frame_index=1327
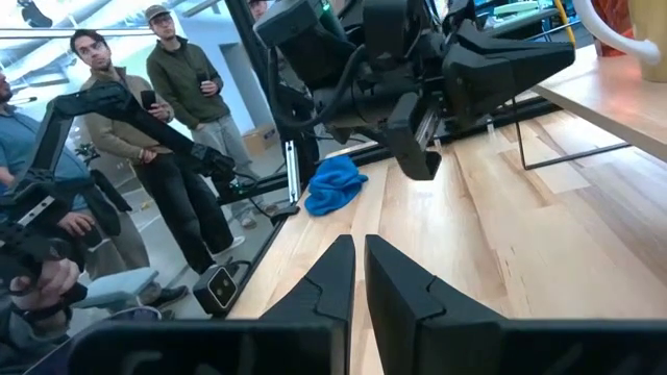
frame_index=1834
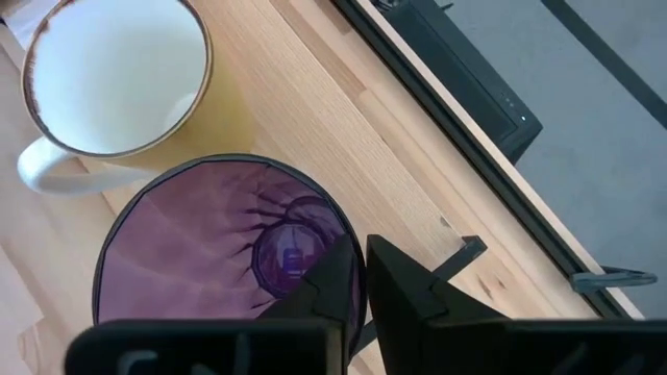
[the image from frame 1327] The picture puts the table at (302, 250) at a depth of 50.8 cm.
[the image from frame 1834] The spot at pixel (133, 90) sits 16.5 cm from the camera.
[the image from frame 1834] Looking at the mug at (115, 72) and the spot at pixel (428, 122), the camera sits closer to the mug at (115, 72).
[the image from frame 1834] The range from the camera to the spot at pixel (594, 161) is 122.5 cm.
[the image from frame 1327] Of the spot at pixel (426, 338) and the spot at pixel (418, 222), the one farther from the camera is the spot at pixel (418, 222).
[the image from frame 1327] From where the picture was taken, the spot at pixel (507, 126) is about 65.9 cm away.
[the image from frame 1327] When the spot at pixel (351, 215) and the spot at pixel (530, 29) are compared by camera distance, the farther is the spot at pixel (530, 29).
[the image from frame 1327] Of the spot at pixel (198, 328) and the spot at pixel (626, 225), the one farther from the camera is the spot at pixel (626, 225).
